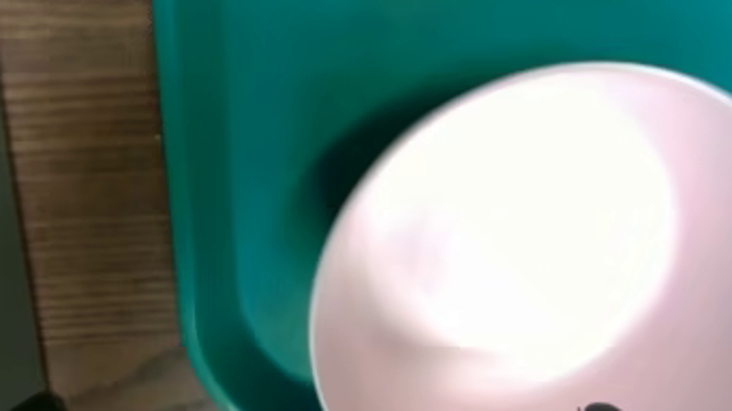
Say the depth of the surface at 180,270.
179mm from the camera.
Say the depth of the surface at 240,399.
195mm from the camera.
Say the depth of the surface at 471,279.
190mm from the camera.
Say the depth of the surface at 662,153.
176mm from the camera.
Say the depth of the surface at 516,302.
194mm from the camera.
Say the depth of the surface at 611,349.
195mm from the camera.
